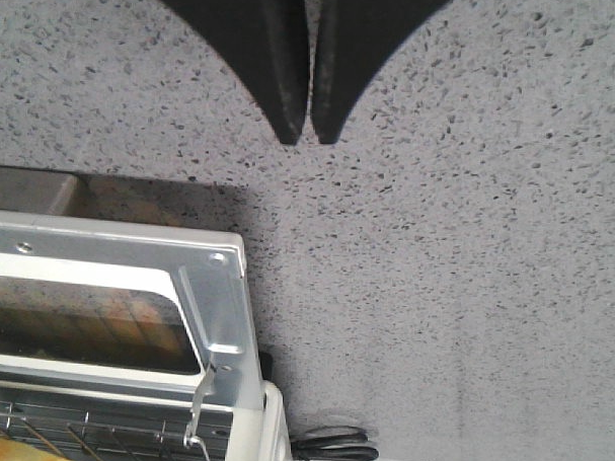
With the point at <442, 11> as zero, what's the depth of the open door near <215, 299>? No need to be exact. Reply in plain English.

Roughly 6 centimetres.

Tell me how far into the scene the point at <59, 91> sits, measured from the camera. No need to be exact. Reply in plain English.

Looks like 17 centimetres.

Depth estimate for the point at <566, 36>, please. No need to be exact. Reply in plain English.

Close to 14 centimetres.

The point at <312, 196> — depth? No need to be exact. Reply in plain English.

The camera is 20 centimetres from the point at <312, 196>.

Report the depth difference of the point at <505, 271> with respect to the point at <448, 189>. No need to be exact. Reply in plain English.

Depth difference is 4 centimetres.

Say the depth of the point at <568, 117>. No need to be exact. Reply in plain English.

Somewhere near 17 centimetres.

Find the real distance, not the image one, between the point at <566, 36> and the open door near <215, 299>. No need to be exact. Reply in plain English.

About 15 centimetres, straight-line.

